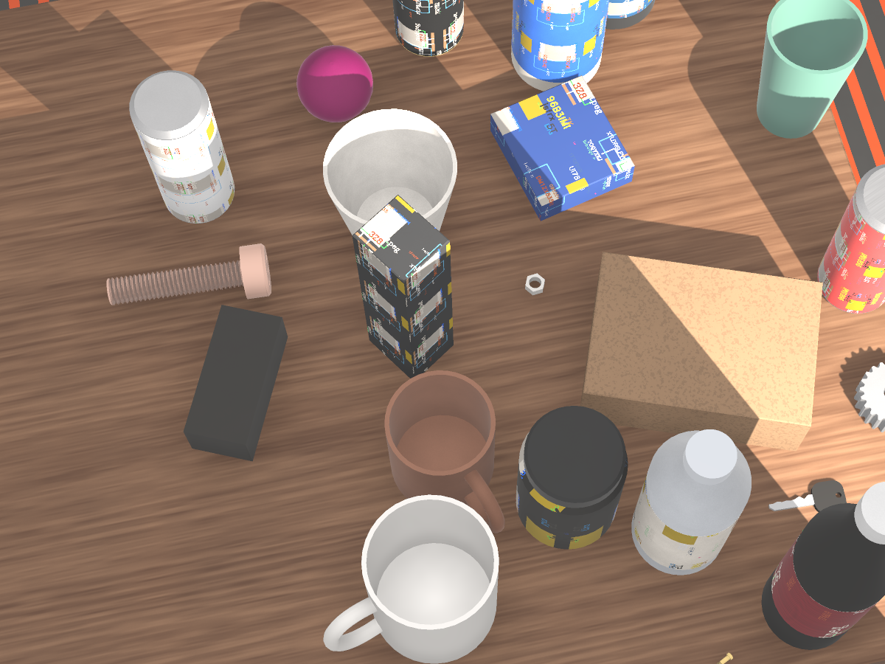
**At what distance from the camera does the jar at (571, 476) appear, in centimeters? A rough figure will do. Write numbers in words.**
ninety-nine centimetres

**please estimate depth for the block at (236, 383)
(Unit: centimeters) A rough figure will do. Write numbers in words.**
one hundred nine centimetres

**Need depth of the cup at (389, 166) from the camera. (Unit: centimeters) A rough figure will do. Write numbers in words.**
one hundred sixteen centimetres

